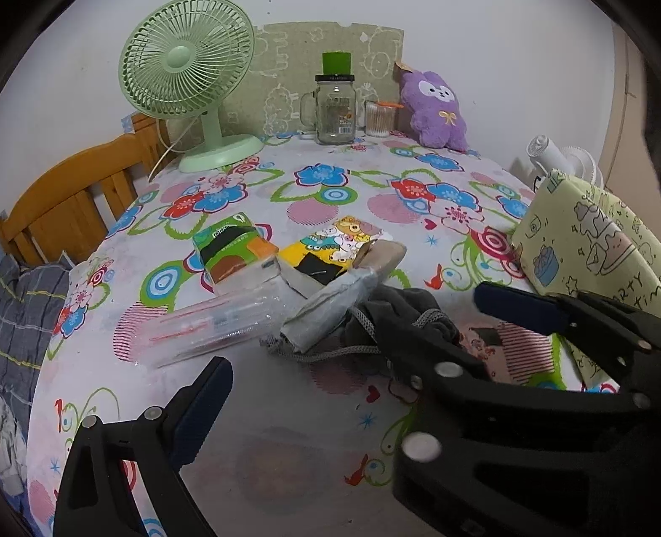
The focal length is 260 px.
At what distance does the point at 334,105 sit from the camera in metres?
0.393

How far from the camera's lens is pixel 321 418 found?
11.7 centimetres

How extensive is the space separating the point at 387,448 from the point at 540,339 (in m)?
0.142

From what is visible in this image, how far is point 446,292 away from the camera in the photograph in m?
0.179

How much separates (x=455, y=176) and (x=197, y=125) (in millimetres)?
543

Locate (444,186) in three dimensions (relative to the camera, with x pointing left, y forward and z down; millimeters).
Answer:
(-153, 316, -113)

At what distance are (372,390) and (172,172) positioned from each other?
19.52 inches

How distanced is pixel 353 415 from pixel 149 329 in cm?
13.8

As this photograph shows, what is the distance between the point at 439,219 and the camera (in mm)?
253

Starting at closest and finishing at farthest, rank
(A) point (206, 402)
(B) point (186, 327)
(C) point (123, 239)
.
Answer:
1. (A) point (206, 402)
2. (B) point (186, 327)
3. (C) point (123, 239)

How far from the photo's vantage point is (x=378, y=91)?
1.646 ft

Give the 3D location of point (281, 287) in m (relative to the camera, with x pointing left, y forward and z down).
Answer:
(0.035, 0.182, 0.013)

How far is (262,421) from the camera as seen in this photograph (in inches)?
4.52

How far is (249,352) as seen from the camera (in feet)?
0.479

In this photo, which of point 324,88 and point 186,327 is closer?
point 186,327

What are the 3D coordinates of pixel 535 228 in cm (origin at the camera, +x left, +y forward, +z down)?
(-17.3, 16.7, -3.7)

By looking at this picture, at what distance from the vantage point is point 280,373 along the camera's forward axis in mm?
136

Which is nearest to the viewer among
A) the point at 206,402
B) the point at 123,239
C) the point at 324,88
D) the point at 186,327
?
the point at 206,402

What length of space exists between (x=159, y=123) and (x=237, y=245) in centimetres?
49.5

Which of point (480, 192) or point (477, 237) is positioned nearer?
point (477, 237)

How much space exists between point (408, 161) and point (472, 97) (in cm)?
41.4

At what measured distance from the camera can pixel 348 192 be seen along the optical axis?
11.54 inches
